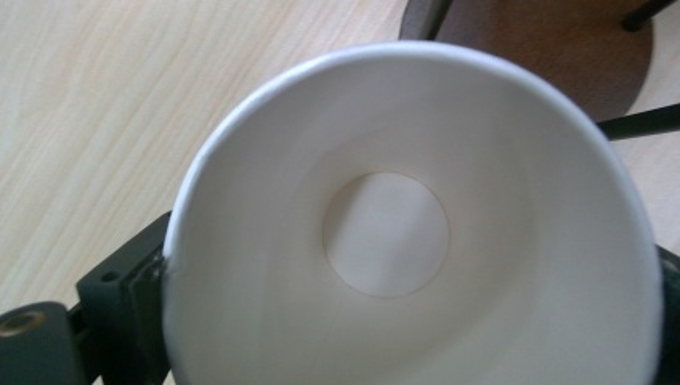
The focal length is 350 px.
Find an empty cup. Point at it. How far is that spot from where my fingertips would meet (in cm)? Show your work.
Where the fingertips would meet: pixel (369, 215), depth ~ 11.4 cm
Empty cup: pixel (385, 233), depth ~ 16.4 cm
Forward = object depth - fingertip depth = 16.4 - 11.4 = 5.0 cm
Right of the fingertips ~ 1.2 cm
Down from the fingertips ~ 1.2 cm
Straight-line distance = sqrt(forward**2 + right**2 + down**2) = sqrt(5.0**2 + 1.2**2 + 1.2**2) = 5.3 cm
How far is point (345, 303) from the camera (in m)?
0.144
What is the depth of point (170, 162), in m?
0.181
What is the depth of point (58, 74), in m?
0.188
